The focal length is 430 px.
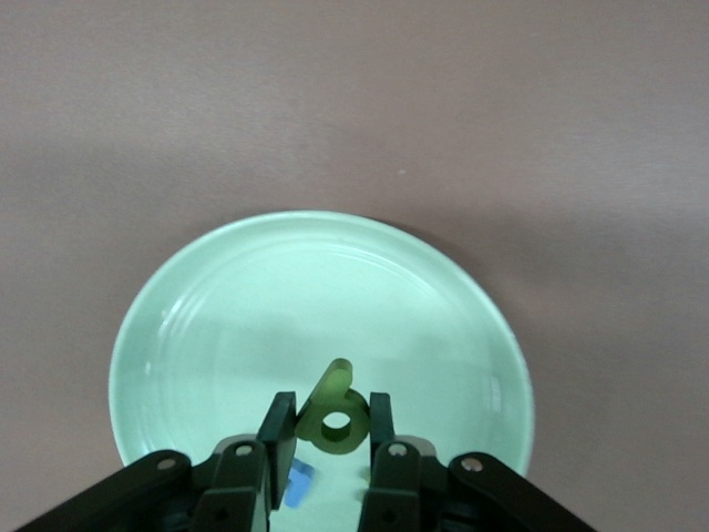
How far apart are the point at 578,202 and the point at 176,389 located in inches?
8.66

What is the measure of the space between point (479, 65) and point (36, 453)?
12.66 inches

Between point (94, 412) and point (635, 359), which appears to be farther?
point (94, 412)

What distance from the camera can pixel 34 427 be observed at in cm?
24.9

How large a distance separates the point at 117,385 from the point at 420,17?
220 millimetres

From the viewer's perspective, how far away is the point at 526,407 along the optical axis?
189 millimetres

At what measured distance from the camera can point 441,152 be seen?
19.8 centimetres

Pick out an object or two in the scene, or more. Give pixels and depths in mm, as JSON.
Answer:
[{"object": "green plate", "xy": [222, 299], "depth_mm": 213}, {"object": "small blue letter", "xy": [297, 482], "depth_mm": 225}]

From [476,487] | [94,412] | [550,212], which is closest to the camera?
[476,487]

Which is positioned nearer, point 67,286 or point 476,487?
point 476,487

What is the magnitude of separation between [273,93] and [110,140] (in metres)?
0.09

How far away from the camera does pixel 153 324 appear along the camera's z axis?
0.680 ft

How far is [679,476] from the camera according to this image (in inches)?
8.63

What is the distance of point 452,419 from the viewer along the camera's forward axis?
0.22 metres

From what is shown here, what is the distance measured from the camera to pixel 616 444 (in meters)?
0.22

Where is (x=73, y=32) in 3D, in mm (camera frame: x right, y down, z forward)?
(-134, -112, 201)

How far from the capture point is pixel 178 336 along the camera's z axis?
0.22 metres

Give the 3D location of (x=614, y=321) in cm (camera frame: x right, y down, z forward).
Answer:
(12.4, 2.5, 20.6)
